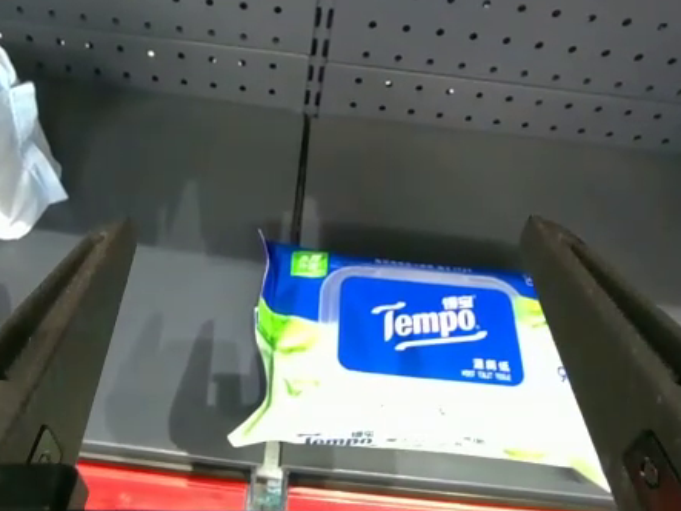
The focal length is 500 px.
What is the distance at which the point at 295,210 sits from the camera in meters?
0.384

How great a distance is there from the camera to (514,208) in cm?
42.0

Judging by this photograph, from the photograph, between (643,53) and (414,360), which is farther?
(643,53)

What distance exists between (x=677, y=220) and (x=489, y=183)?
151 mm

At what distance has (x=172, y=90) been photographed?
426 mm

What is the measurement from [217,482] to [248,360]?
70 mm

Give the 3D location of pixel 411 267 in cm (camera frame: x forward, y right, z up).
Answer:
(31.1, 4.2, -0.7)

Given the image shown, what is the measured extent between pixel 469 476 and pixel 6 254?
320 mm

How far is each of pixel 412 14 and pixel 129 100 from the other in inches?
9.36

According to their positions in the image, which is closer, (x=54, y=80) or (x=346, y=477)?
(x=346, y=477)

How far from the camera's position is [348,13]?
379mm

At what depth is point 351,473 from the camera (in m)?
0.285

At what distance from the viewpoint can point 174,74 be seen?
1.361 ft

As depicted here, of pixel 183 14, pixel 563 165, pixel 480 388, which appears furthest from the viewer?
pixel 563 165

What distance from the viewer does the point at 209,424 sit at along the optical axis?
0.284 metres

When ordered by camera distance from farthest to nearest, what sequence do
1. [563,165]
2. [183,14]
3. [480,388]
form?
[563,165] > [183,14] > [480,388]

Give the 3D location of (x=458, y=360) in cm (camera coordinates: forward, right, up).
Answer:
(27.5, 6.1, -5.5)

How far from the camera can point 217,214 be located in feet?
1.202

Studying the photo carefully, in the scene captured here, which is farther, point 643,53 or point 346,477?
point 643,53

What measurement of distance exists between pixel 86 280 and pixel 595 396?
9.6 centimetres

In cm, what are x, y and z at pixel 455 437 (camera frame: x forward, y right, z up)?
(27.6, 6.0, -9.6)

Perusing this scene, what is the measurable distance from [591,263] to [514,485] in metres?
0.235

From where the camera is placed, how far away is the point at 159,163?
38.3 cm
